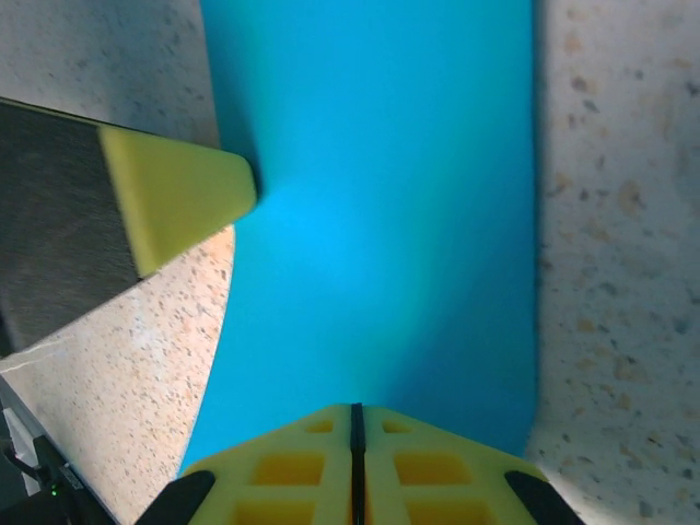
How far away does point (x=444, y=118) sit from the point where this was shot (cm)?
8.4

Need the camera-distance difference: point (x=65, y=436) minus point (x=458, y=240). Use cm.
30.4

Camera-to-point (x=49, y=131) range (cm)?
8.9

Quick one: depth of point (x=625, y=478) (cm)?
7.8

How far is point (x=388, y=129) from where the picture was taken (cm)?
9.2

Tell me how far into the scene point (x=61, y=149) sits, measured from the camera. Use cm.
9.0

